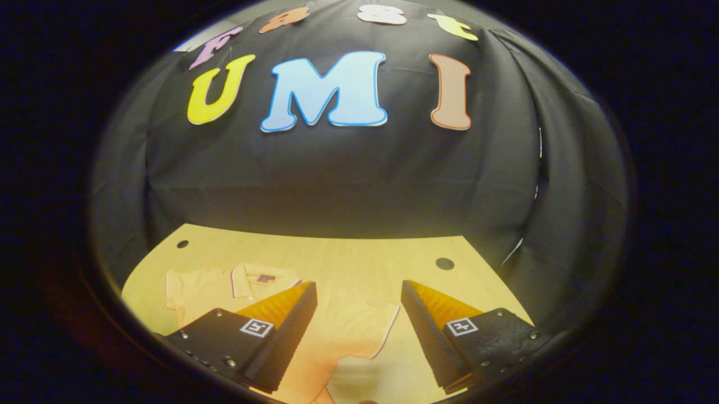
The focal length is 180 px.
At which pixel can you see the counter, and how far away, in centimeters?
[349, 258], 45.1 centimeters

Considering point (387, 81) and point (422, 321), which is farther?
point (387, 81)

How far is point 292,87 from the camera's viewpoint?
37.1cm

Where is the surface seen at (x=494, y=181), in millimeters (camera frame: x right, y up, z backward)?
(429, 92, -453)

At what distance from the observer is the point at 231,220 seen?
1.691 feet

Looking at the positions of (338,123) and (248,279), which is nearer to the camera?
(248,279)

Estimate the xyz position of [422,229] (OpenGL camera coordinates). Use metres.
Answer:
(0.197, -0.082, -0.539)

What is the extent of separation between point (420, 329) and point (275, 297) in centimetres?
10.5

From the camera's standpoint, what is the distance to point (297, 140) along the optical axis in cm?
43.0

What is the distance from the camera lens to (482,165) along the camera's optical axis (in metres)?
0.445

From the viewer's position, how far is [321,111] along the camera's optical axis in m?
0.400

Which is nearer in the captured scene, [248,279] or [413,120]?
[248,279]

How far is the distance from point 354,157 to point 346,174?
57 millimetres

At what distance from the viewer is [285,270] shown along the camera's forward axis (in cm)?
38.4

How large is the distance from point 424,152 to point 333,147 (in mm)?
244

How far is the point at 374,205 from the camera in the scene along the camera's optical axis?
1.657 ft

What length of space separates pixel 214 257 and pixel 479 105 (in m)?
0.946

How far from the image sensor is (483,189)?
0.470 metres
